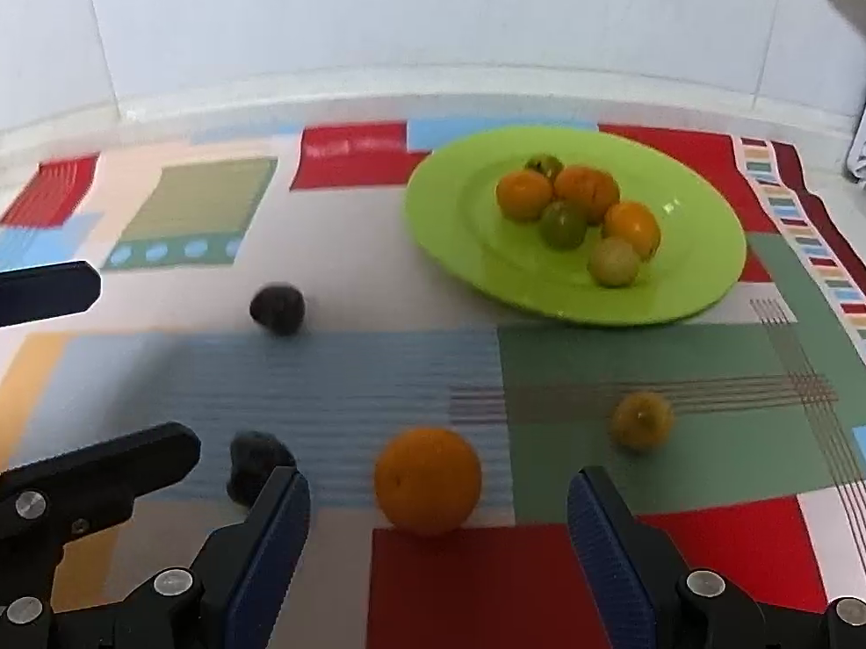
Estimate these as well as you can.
Scanning the photo from the right edge inward, does the large orange at (579,184) show up earlier than the small orange at (428,478)?
=> Yes
If the screen darkens row by row starting at the top, which of the small orange at (428,478) or the large orange at (579,184) goes dark first?
=> The large orange
Does hugging the left side of the frame give less or more clearance from the large orange at (579,184) than hugging the right side?
=> More
Suppose someone insists the small orange at (428,478) is not farther from the camera than the large orange at (579,184). Are they wrong or right?
=> Right
A gripper starting at the camera moves straight at a fixed speed. Which of the small orange at (428,478) or the large orange at (579,184) takes more time to reach?
=> The large orange
